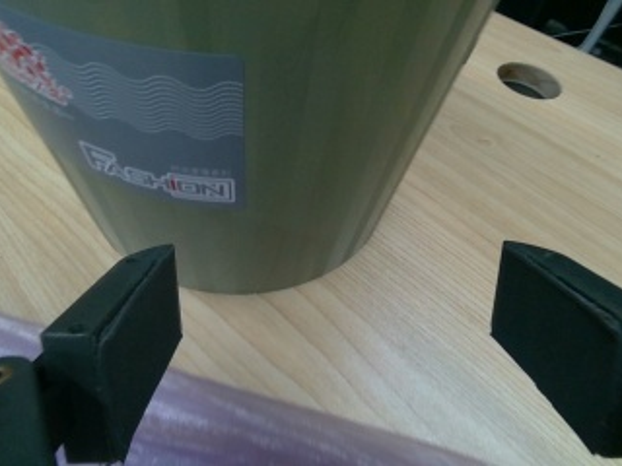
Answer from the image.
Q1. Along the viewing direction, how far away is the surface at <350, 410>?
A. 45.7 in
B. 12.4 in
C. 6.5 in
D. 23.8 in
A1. C. 6.5 in

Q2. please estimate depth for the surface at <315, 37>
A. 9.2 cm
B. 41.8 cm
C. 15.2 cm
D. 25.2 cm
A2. A. 9.2 cm

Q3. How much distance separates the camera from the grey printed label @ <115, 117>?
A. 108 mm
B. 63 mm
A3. A. 108 mm

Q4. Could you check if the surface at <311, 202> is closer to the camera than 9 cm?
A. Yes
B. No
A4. B. No

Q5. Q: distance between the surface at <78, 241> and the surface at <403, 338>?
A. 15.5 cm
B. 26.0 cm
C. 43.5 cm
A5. A. 15.5 cm

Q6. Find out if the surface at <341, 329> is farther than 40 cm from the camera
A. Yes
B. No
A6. B. No

